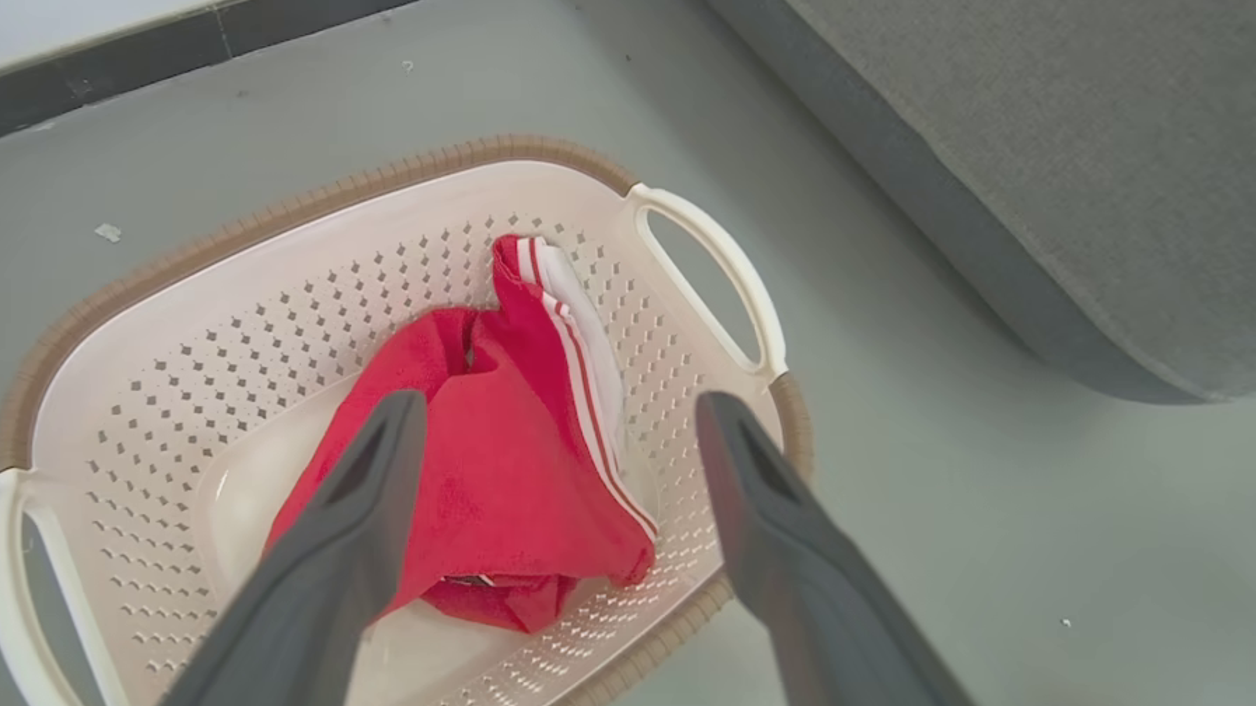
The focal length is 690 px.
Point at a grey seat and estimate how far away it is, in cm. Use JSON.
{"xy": [1081, 83], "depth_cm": 35.6}
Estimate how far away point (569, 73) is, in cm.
59.0
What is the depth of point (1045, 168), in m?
0.393
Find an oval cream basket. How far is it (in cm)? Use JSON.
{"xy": [266, 229], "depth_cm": 29.5}
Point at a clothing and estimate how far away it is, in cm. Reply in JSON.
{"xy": [500, 467], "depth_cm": 32.9}
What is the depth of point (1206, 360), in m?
0.379
